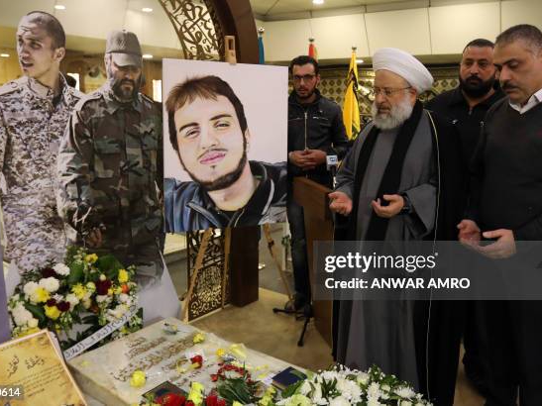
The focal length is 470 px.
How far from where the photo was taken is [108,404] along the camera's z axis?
1.74 metres

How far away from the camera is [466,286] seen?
235 cm

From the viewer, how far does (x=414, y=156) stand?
2172 millimetres

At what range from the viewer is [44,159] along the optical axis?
7.49 feet

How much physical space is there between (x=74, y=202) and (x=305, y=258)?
1715 millimetres

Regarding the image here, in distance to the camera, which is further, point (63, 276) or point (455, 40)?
point (455, 40)

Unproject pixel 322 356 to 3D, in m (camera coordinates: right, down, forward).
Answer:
(0.32, 0.95, 2.92)

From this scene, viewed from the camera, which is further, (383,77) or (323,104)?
(323,104)

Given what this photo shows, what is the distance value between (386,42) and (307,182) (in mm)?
4484

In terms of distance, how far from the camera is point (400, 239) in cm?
220

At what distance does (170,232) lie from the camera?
2.65 m

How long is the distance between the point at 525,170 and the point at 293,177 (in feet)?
4.93

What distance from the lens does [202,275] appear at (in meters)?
3.47

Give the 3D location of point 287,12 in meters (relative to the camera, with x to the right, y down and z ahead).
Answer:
(0.25, -2.84, 7.01)

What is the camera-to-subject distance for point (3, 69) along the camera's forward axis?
6.88 ft

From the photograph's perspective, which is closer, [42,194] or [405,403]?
[405,403]

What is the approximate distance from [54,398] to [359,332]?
1.35m

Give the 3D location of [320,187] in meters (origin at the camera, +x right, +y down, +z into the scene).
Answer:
(0.28, -0.09, 2.65)

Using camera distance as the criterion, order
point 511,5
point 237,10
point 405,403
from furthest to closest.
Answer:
1. point 511,5
2. point 237,10
3. point 405,403

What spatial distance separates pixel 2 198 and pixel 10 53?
667 mm

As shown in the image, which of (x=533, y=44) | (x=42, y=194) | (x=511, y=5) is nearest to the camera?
(x=533, y=44)

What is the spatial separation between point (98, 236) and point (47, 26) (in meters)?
1.08

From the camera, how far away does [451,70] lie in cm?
681
